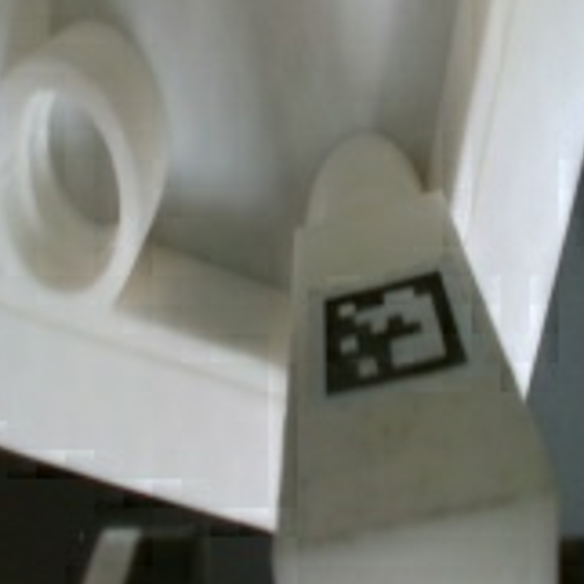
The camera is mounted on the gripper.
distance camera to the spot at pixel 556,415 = 17.3 centimeters
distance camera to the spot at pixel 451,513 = 6.5 centimeters
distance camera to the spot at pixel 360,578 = 6.6 centimeters
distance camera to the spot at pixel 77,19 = 15.1 centimeters
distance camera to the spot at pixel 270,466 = 14.1 centimeters
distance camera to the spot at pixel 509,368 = 8.1 centimeters
